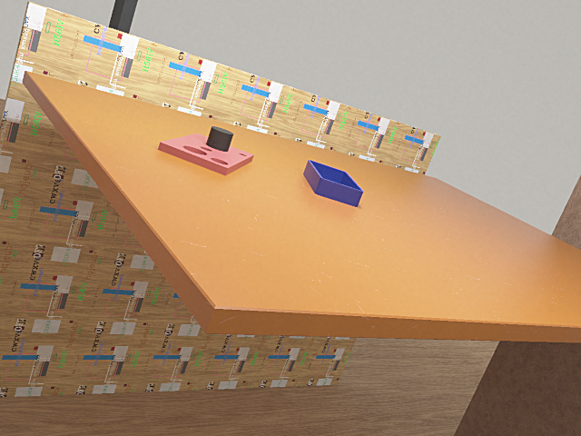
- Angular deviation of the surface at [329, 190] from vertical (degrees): 0
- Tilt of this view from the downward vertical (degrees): 76
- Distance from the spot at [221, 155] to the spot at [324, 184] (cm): 20.5
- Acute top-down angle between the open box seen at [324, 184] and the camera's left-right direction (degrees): 83
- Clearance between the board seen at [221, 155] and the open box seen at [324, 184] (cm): 12.0
